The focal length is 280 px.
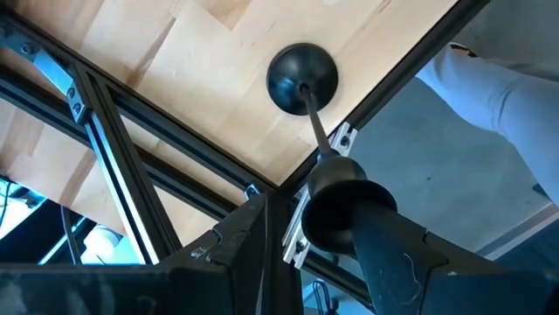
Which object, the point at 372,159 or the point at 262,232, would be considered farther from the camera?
the point at 372,159

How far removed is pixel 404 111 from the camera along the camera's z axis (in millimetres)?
1191

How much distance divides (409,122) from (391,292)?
1.274 metres

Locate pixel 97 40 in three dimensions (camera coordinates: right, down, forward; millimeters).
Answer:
(-167, -108, 254)

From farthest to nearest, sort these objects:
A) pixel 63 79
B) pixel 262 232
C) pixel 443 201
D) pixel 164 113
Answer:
pixel 443 201 → pixel 164 113 → pixel 63 79 → pixel 262 232

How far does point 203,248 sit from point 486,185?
168.5 centimetres

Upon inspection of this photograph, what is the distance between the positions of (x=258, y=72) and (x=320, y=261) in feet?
0.867

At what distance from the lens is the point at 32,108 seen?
0.262 metres

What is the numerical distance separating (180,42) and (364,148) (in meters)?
1.121

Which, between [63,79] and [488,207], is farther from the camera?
[488,207]

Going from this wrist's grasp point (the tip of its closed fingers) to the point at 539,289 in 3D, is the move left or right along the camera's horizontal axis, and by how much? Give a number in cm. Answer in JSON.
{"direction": "right", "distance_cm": 2.3}

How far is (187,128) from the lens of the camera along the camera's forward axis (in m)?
0.298

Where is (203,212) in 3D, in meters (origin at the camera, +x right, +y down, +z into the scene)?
(-0.092, 0.062, 0.334)

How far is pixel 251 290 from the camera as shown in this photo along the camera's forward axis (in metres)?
0.079

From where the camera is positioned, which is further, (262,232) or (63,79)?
(63,79)

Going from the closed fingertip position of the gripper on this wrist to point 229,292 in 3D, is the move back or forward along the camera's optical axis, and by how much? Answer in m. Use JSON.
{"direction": "back", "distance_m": 0.052}

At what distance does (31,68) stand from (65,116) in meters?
0.050

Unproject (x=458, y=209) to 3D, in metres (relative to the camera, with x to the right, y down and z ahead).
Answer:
(0.929, 0.262, 1.474)

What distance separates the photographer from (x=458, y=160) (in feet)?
4.317

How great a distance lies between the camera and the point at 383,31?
25.6 cm

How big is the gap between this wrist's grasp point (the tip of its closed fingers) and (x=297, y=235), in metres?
0.157

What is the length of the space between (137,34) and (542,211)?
6.079ft

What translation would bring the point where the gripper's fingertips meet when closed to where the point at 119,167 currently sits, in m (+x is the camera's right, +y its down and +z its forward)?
(-0.126, -0.013, 0.092)

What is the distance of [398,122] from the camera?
1214 mm

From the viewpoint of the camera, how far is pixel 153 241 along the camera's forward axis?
17.8 centimetres

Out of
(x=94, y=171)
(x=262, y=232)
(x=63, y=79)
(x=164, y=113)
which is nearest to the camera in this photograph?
(x=262, y=232)

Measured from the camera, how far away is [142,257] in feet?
0.592
